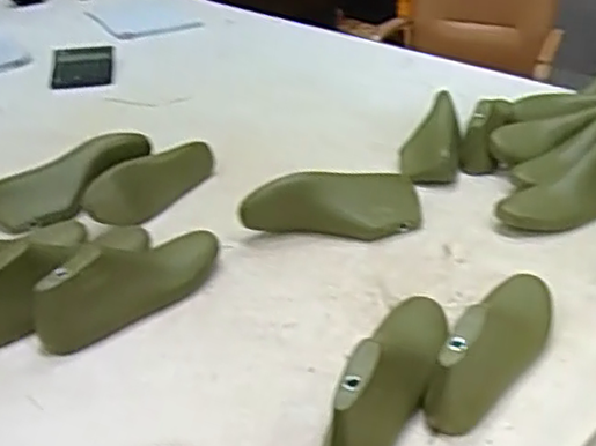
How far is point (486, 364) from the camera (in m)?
0.74
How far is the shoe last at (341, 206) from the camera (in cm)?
101.8
